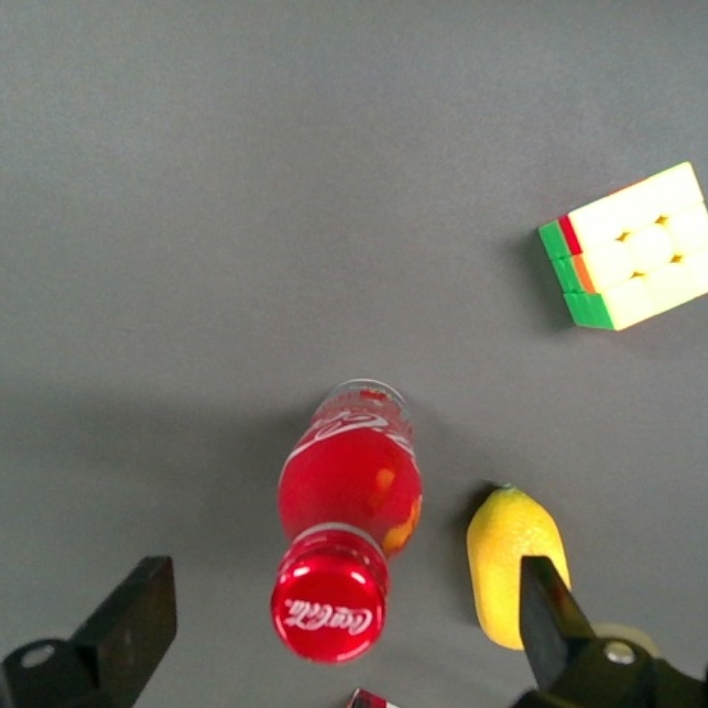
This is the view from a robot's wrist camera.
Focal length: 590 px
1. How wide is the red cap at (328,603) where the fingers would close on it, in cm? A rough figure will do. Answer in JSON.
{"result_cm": 3}
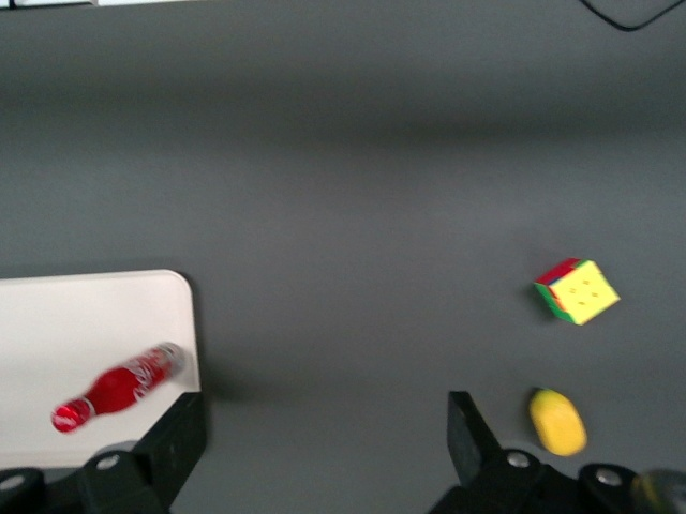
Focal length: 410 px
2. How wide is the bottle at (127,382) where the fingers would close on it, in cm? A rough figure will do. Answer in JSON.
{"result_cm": 5}
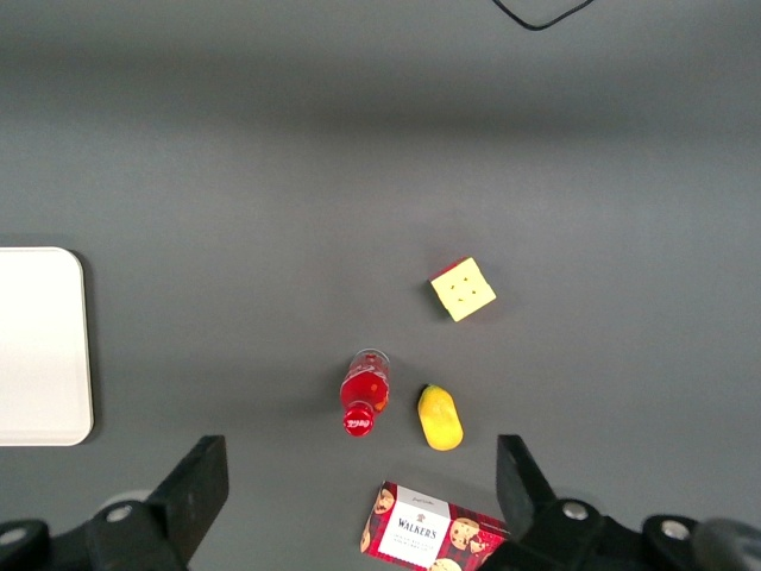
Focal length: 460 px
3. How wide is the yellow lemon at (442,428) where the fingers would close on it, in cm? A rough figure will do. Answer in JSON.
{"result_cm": 5}
